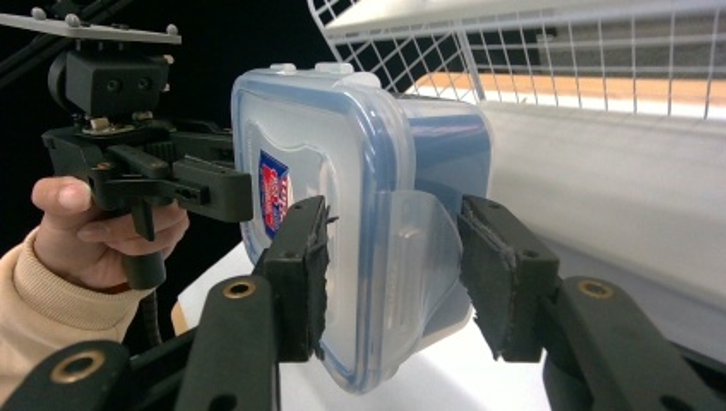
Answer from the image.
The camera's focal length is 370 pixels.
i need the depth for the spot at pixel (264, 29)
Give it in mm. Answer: 1110mm
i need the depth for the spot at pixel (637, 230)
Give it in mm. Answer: 267mm
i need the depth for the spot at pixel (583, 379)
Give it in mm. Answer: 62mm
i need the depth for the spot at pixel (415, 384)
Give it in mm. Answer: 284mm
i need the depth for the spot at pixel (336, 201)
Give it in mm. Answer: 99mm
